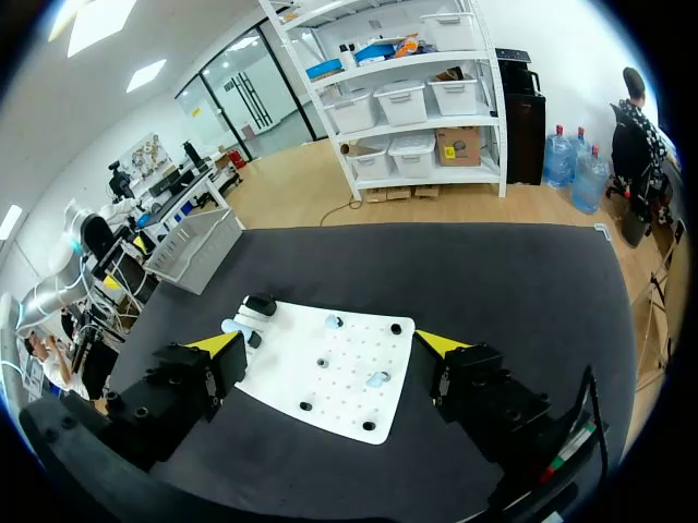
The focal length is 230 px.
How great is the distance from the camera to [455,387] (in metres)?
0.06

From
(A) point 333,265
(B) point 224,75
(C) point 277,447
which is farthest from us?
(B) point 224,75

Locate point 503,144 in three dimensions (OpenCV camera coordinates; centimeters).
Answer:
(103.8, -68.3, 102.4)

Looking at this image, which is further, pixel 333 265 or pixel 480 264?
pixel 333 265

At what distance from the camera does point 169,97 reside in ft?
9.96

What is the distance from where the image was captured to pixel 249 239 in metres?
0.56

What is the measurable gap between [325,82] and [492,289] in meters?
1.42

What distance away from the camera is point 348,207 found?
184.1 cm

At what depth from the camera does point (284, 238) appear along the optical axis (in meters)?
0.50

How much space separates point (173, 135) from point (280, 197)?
11.421 ft

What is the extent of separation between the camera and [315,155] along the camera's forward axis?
116.88 inches

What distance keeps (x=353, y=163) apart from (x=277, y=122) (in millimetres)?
2713

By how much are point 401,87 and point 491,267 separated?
1.27 m

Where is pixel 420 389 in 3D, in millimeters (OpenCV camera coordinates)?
(94, 149, 211)

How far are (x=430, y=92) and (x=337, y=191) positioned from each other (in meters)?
1.22

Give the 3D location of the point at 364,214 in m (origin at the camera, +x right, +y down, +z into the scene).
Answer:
(0.219, -0.303, 1.704)

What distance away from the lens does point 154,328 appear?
46.7 cm

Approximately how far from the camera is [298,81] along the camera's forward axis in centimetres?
272.4

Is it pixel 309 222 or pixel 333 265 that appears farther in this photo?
pixel 309 222

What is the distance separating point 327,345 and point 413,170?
145.7cm

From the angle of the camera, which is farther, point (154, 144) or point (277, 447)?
point (154, 144)

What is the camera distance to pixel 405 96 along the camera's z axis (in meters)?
1.02

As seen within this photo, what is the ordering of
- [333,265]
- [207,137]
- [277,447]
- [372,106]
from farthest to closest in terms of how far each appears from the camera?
[207,137]
[372,106]
[333,265]
[277,447]
